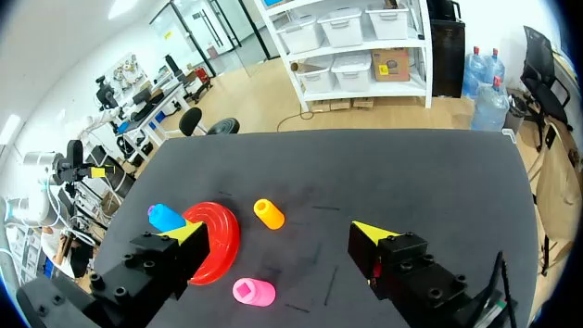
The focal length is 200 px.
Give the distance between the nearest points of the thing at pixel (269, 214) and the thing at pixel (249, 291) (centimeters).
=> 9 cm
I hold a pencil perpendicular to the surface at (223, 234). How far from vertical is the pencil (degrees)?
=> 1°
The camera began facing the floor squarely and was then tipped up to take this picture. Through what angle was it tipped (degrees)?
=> 46°
